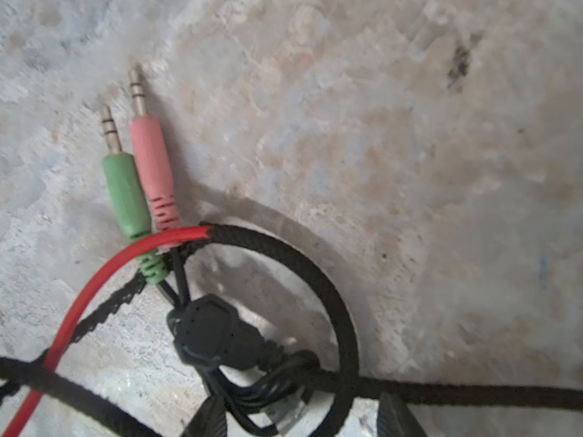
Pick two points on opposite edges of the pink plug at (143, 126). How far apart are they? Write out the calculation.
True size ~ 4.5 cm
Edges: (130, 70), (169, 229)
Size in the image = sqrt((169 - 130)**2 + (229 - 70)**2) = 164 px
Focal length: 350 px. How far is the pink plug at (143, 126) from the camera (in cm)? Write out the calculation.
Depth = focal length * true size / size in the image = 350 * 4.5 / 164 = 9.6 cm
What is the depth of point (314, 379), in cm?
9.9
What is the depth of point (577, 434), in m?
0.083
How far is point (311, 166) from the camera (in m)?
0.091
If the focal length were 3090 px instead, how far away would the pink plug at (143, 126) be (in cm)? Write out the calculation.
Depth = focal length * true size / size in the image = 3090 * 4.5 / 164 = 84.8 cm
